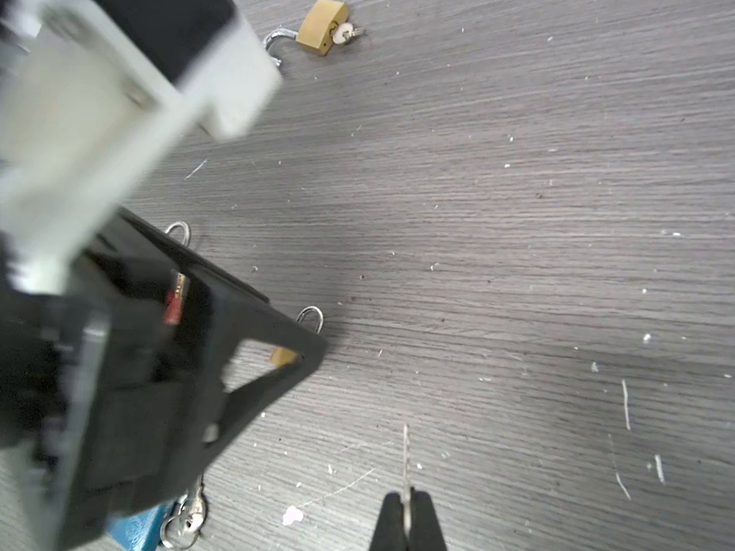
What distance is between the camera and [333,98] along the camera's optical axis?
10.59 inches

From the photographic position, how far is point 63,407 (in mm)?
107

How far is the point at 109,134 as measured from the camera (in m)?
0.110

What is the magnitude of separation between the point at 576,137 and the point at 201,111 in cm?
15.8

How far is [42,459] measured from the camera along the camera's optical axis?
11.4 centimetres

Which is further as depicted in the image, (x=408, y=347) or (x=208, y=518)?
(x=208, y=518)

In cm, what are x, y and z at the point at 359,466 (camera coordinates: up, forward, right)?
(-8.2, 17.9, -0.3)

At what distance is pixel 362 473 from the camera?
0.580ft

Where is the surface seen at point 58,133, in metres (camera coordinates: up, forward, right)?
(0.033, 0.107, -0.076)

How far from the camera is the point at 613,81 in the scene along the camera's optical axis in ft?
0.583

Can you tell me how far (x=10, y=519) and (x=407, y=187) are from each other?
13.37 inches

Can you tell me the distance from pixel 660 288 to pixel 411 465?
0.402 feet

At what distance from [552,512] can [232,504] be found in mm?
155

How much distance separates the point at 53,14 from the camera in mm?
98

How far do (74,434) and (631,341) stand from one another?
17.6cm

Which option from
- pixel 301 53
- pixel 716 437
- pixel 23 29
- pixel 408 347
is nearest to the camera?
pixel 23 29

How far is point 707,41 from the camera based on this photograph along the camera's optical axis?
163 mm

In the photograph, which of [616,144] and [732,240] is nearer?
[732,240]

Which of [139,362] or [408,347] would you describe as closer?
[139,362]

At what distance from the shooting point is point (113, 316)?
9.3 cm

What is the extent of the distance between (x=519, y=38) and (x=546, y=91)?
4.0 centimetres

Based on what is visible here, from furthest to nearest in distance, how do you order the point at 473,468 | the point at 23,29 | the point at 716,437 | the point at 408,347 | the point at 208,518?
1. the point at 208,518
2. the point at 408,347
3. the point at 473,468
4. the point at 716,437
5. the point at 23,29

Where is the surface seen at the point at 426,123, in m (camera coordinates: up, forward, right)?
(0.081, 0.224, 0.035)
